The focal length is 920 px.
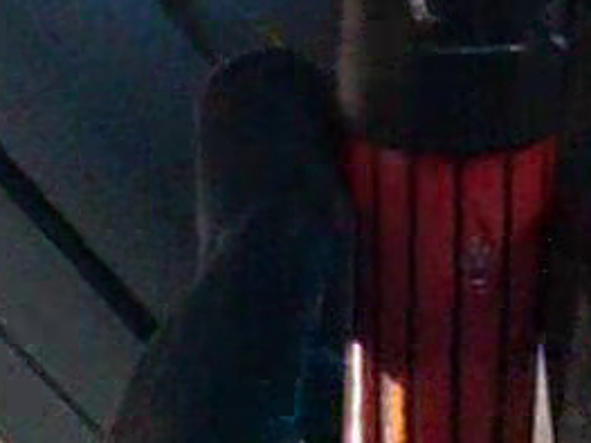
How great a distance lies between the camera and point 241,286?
71 mm

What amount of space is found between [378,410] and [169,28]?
1.594 ft

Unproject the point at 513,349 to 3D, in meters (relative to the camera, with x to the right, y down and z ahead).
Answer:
(0.021, 0.012, 0.090)

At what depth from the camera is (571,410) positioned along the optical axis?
0.079 m

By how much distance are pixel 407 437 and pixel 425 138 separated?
33mm

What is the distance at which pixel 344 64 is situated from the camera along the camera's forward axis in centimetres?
8.2

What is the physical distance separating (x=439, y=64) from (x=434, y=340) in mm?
27

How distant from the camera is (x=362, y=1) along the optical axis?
0.077 metres

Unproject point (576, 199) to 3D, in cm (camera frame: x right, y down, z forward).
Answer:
(2.5, -0.2, 8.1)

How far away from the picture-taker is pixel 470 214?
3.21 inches

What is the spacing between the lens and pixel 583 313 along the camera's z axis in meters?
0.076

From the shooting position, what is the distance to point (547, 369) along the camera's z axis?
0.091m

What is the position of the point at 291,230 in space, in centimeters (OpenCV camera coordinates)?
(0.0, 0.1, 7.7)

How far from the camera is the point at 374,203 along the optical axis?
0.084m

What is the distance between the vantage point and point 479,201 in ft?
0.266
